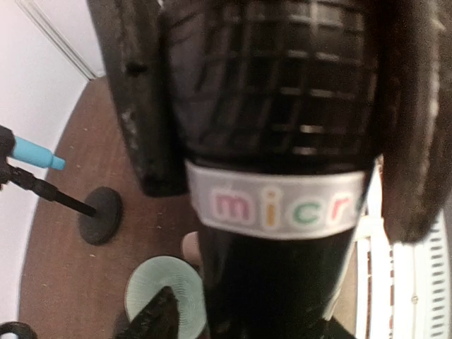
Which way, and how far, should the hand shift sideways to be centered on the light blue microphone at (27,152)?
29.4 cm to the left
How far ahead of your fingertips is the light blue microphone at (27,152), counting only the way the gripper faces?
17.7 cm
